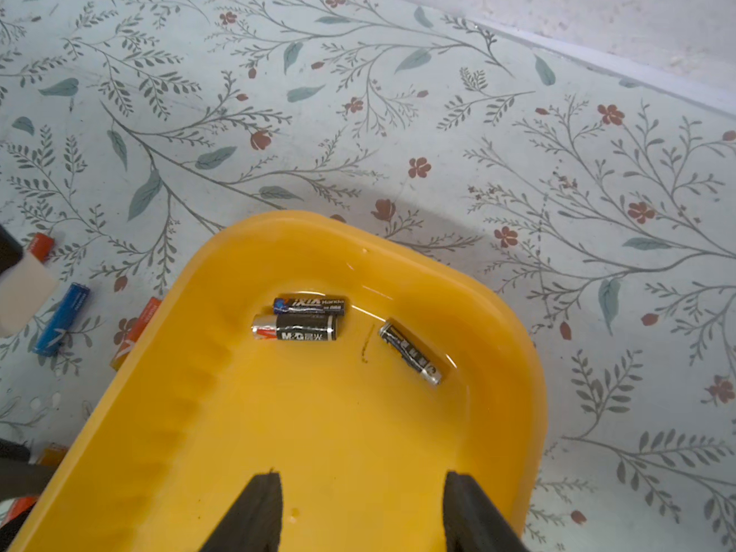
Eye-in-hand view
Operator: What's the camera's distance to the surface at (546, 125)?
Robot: approximately 280 mm
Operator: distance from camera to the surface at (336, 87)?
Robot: approximately 297 mm
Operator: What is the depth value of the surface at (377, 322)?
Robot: approximately 226 mm
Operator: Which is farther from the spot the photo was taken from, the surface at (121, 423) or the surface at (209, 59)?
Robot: the surface at (209, 59)
